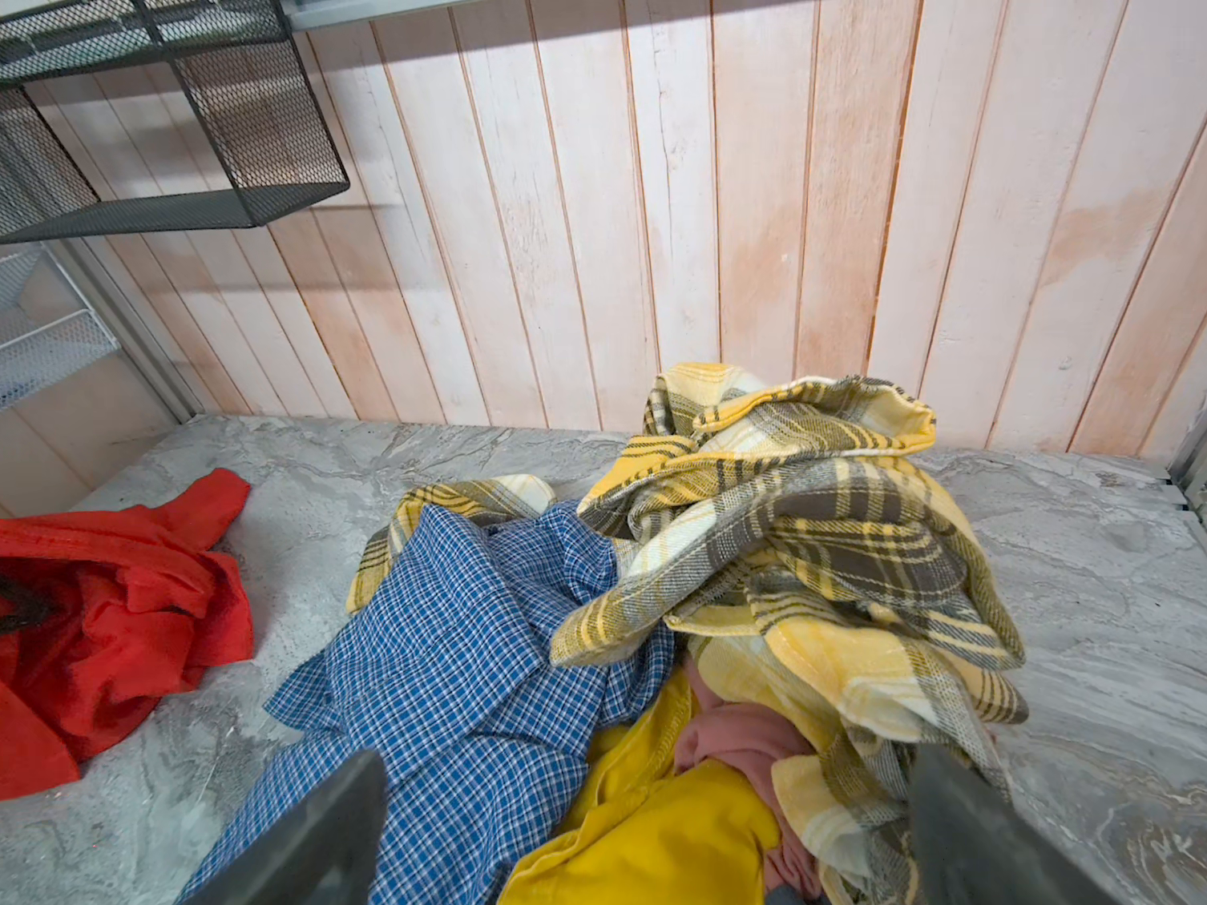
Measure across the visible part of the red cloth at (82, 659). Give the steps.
True size ≈ 16.3 cm
Endpoints: (54, 515), (101, 751)
Size in the image = sqrt((101 - 54)^2 + (751 - 515)^2) = 241 px
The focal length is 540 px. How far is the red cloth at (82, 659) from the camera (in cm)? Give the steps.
Depth = focal length * true size / size in the image = 540 * 16.3 / 241 = 36.5 cm
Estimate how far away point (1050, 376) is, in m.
0.470
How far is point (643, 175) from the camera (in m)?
0.462
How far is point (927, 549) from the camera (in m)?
0.188
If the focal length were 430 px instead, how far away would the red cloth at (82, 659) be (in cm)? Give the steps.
Depth = focal length * true size / size in the image = 430 * 16.3 / 241 = 29.1 cm
